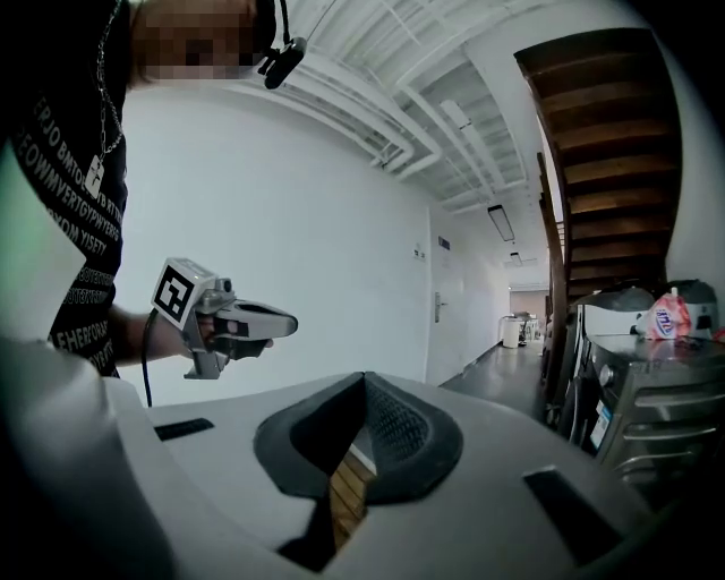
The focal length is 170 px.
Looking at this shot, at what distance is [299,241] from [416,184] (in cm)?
158.0

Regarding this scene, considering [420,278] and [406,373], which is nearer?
[406,373]

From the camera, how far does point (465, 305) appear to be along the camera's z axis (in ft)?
7.643

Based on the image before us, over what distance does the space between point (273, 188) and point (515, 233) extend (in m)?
4.180

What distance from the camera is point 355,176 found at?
4.040 feet

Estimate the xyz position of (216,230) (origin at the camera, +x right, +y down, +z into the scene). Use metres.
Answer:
(-0.755, -0.313, 0.697)

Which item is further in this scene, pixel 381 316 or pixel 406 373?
pixel 406 373

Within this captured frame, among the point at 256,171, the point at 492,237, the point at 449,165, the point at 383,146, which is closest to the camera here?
the point at 256,171

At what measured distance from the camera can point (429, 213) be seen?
1.842 meters

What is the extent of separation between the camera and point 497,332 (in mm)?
3832

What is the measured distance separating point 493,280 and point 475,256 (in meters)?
1.396

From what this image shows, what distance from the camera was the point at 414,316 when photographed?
156.3cm

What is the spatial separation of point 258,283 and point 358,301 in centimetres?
64.8

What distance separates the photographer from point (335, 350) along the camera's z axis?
106.7 cm

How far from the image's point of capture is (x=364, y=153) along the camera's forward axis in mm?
1304

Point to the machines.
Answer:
(640,391)

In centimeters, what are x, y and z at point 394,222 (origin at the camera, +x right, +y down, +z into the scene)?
(28.7, -61.8, 146.6)

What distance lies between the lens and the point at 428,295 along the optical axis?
1730mm
